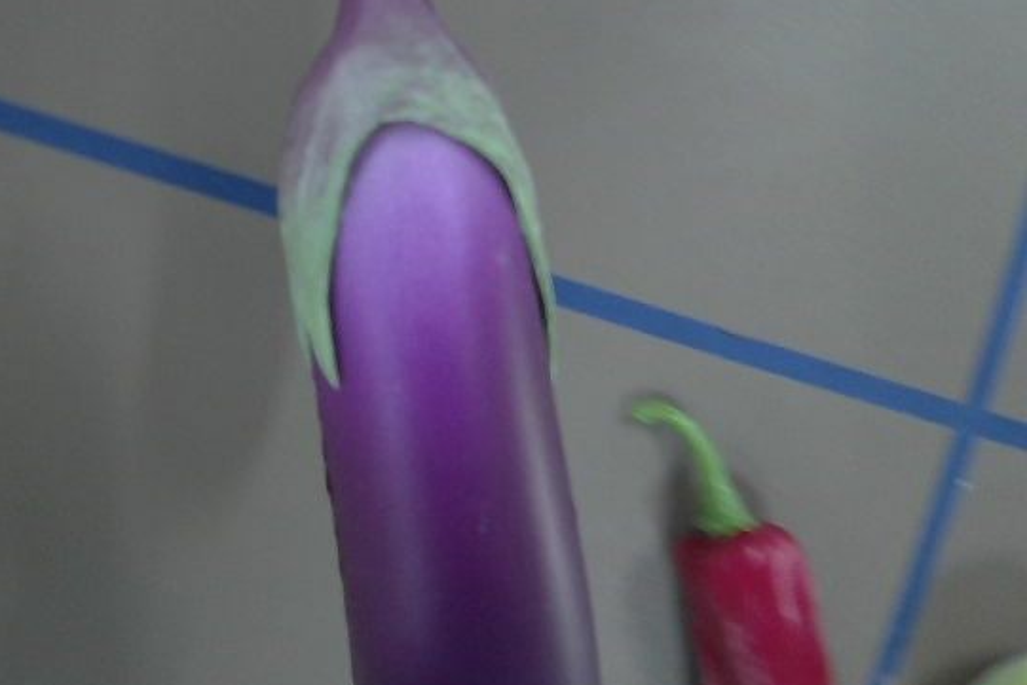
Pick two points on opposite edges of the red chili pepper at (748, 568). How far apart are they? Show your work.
True size ≈ 4.1 cm
Endpoints: (682, 583), (804, 556)
Apparent size = sqrt((804 - 682)^2 + (583 - 556)^2) = 125 px
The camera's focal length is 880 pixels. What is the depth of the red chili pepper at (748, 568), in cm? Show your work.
Depth = focal length * true size / apparent size = 880 * 4.1 / 125 = 28.9 cm
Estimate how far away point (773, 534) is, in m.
0.29
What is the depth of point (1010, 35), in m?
0.30
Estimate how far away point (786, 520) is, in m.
0.32
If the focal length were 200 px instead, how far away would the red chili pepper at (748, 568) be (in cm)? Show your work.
Depth = focal length * true size / apparent size = 200 * 4.1 / 125 = 6.6 cm
